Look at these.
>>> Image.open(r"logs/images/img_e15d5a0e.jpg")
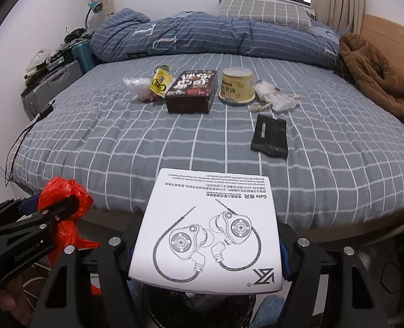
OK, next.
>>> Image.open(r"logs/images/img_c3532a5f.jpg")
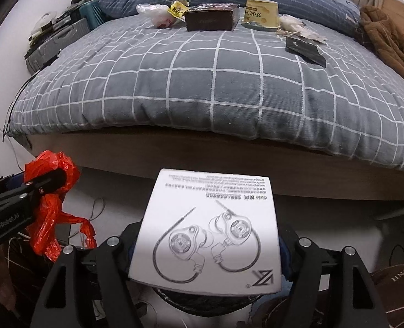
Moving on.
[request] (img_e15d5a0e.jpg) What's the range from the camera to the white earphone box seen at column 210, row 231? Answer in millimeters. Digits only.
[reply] 76
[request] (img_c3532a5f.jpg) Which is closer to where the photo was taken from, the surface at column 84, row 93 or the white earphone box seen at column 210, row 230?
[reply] white earphone box seen at column 210, row 230
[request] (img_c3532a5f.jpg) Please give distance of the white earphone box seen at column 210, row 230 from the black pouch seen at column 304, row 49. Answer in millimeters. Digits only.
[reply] 268
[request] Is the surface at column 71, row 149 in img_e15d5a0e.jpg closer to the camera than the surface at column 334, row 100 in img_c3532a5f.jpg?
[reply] no
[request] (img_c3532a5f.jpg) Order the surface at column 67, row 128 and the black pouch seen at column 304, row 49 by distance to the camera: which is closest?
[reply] black pouch seen at column 304, row 49
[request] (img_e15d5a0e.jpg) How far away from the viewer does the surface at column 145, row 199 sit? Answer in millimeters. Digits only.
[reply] 238
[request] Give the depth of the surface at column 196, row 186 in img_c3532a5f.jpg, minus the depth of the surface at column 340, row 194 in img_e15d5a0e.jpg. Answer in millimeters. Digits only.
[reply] -106
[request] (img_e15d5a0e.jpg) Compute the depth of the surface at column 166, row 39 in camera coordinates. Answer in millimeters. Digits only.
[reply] 737
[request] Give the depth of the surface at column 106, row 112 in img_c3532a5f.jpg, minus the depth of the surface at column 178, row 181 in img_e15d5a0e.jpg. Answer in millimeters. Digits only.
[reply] 92
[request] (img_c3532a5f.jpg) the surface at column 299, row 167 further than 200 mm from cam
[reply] yes
